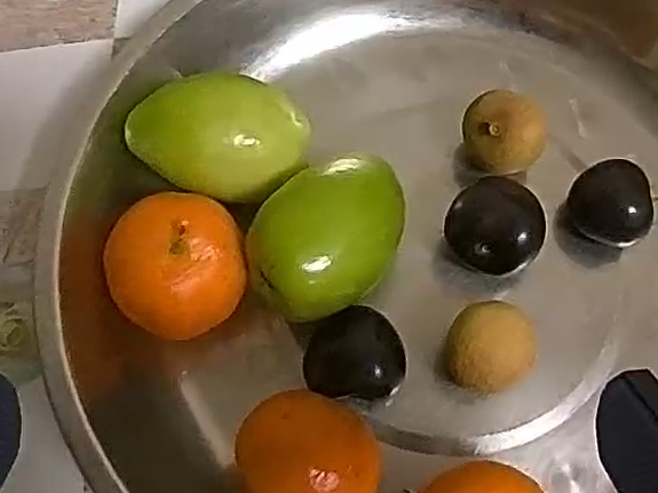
Counting the green fruit located at <322, 239> and the small yellow-brown round fruit located at <507, 130>, how many lie further left in the image than the small yellow-brown round fruit located at <507, 130>: none or one?
(1) none (2) one
2
Which horizontal direction in the image must a gripper holding the small yellow-brown round fruit located at <507, 130> go to deliver it to the green fruit located at <322, 239>, right or left?
(1) left (2) right
1
